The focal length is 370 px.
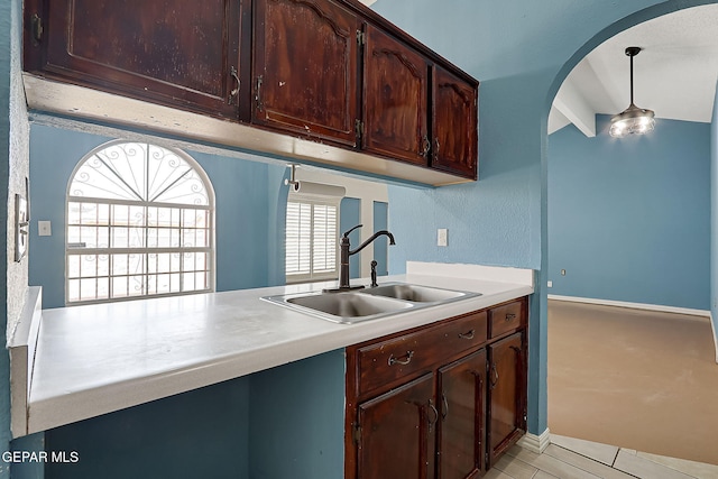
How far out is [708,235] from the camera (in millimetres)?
5738

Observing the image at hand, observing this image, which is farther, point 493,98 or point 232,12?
point 493,98

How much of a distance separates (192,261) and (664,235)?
7341 mm

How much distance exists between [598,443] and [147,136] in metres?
2.77

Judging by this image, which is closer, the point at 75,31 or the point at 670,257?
the point at 75,31

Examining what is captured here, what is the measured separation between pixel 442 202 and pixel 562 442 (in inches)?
63.2

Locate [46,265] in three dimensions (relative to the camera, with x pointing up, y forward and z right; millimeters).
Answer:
(-268, 3883, -3243)

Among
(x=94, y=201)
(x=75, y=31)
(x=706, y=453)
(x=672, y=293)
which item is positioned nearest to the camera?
(x=75, y=31)

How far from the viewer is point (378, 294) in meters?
1.95

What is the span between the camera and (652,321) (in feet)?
17.7

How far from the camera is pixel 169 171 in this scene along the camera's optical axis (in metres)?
4.83

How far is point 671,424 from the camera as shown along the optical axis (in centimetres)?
242

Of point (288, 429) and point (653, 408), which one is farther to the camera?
point (653, 408)

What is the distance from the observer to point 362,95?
1.60m

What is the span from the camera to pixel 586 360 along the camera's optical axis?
144 inches

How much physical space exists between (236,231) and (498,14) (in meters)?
4.22

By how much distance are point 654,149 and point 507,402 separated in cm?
631

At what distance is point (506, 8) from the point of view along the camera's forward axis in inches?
91.1

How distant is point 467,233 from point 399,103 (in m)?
1.02

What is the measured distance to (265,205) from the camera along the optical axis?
5.67m

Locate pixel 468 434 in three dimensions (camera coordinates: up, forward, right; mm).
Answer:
(-836, 1602, 468)

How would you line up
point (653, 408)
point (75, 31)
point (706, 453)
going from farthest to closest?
point (653, 408) > point (706, 453) > point (75, 31)

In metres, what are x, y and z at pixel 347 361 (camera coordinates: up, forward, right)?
(-0.35, 1.08, -0.03)
